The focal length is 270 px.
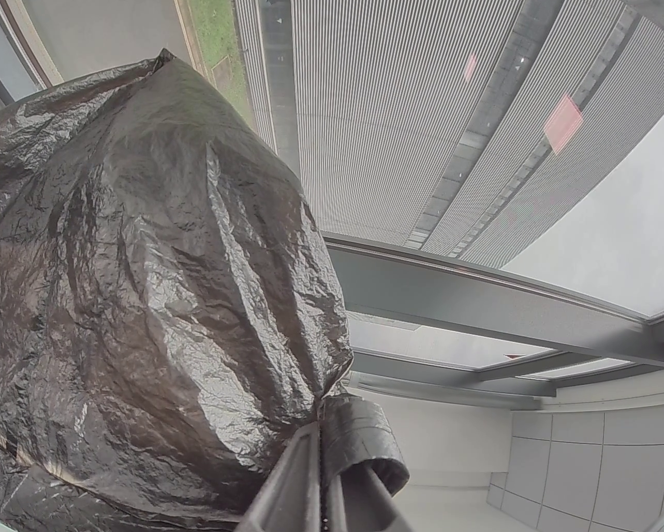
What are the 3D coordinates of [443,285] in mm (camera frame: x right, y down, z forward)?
(298, 48, 685)

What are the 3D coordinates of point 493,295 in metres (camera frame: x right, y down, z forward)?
(0.453, 0.076, 0.685)

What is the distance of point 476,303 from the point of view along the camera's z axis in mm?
672

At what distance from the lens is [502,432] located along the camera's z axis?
7.635ft

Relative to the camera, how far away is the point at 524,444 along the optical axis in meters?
2.129

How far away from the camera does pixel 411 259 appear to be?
72.1 centimetres

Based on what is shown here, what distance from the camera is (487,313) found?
66.5 centimetres

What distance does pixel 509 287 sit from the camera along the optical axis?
69.7 cm

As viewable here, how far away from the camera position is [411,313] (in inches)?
25.68

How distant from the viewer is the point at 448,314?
0.655 meters

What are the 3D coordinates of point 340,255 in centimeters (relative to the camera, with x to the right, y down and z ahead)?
(2.1, -2.9, 71.3)

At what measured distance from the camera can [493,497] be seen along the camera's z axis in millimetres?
2179
